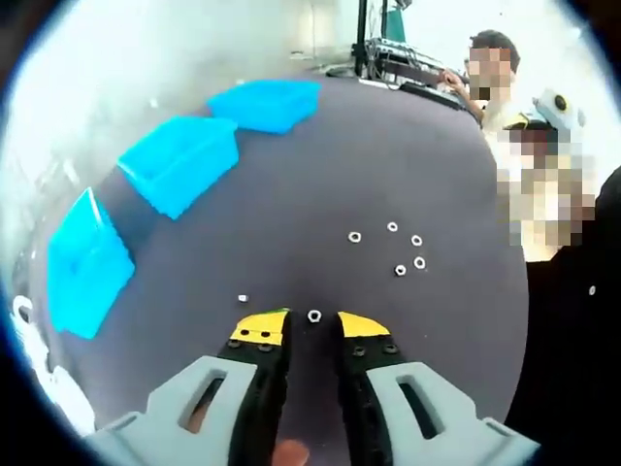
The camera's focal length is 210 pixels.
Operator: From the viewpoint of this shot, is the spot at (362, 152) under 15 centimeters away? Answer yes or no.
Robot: No.
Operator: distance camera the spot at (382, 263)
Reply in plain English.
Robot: The camera sees the spot at (382, 263) at a depth of 14.8 centimeters.
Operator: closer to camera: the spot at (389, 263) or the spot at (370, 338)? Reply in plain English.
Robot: Between the spot at (389, 263) and the spot at (370, 338), the one that comes first in depth is the spot at (370, 338).
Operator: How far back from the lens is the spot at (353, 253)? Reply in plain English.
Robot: Relative to the camera, the spot at (353, 253) sits at a depth of 15.3 centimeters.
